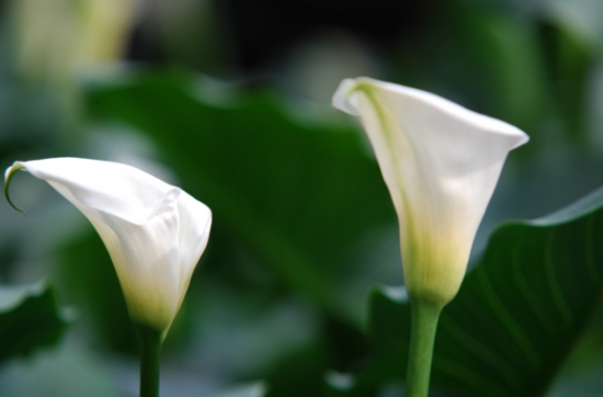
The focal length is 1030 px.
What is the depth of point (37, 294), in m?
0.671
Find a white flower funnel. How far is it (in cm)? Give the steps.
Location: (432, 174)
Edge pixels: (406, 87), (454, 295)
Apparent span = √((454 − 406)² + (295 − 87)²) = 213 px
Real span ≈ 11.0 cm
Distance = focal length × real span / apparent span = 1030 × 11.0 / 213 = 53.2 cm
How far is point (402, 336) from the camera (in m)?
0.765
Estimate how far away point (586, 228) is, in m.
0.687
